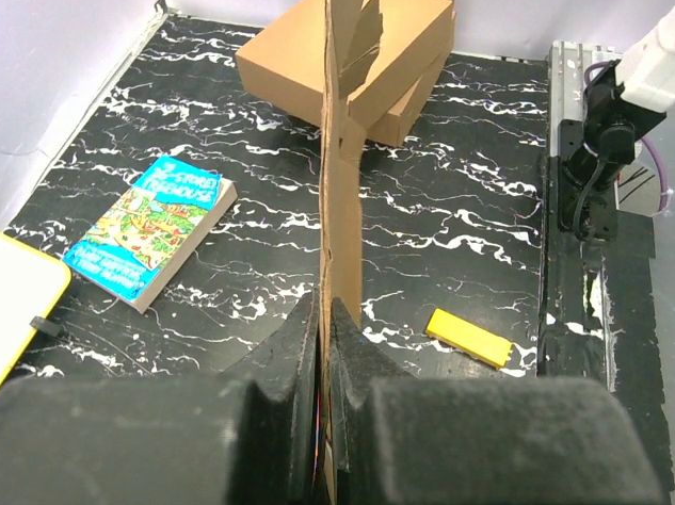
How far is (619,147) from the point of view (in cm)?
46.9

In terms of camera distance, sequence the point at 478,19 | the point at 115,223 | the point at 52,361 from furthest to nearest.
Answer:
the point at 478,19 > the point at 115,223 > the point at 52,361

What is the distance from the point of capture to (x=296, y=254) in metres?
0.530

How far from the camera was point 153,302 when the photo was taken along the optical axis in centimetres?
50.0

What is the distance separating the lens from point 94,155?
0.624m

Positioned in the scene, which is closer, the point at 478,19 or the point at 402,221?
the point at 402,221

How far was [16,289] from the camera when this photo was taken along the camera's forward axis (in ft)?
1.507

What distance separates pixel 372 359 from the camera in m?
0.089

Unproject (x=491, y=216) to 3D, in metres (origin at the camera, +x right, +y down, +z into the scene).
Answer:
(0.201, -0.047, 0.552)

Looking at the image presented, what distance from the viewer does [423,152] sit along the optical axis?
60.9 cm

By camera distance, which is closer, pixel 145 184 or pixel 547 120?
pixel 145 184

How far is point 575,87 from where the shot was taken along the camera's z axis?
67.1 centimetres

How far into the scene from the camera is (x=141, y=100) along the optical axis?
680 millimetres

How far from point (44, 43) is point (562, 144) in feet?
2.531

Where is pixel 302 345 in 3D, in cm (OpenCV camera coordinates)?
(-0.8, 2.2, 9.7)

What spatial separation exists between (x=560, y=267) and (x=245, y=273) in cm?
38.7

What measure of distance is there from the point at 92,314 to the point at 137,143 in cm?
28.1

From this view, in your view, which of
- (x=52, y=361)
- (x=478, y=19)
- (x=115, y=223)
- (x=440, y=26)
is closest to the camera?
(x=52, y=361)

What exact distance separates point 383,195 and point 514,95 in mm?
294

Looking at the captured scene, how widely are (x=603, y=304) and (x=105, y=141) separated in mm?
725

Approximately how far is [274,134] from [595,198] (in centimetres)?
45.5

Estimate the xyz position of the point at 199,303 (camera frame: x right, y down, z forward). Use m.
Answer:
(-0.166, 0.061, 0.499)

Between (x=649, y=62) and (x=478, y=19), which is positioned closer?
(x=649, y=62)
